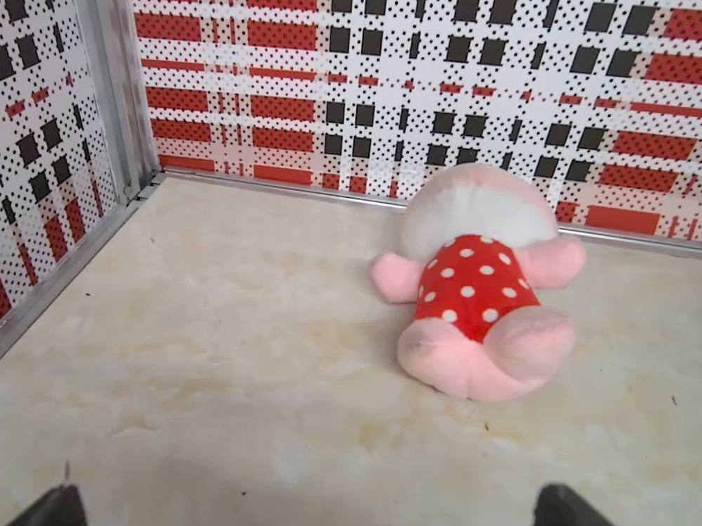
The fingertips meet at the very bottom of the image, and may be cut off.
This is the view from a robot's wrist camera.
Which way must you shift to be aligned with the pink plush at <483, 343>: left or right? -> right
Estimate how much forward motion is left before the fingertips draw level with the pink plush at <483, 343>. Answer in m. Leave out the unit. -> 0.153
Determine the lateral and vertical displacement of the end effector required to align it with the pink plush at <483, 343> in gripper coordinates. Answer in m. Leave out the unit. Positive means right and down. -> 0.101, 0.079
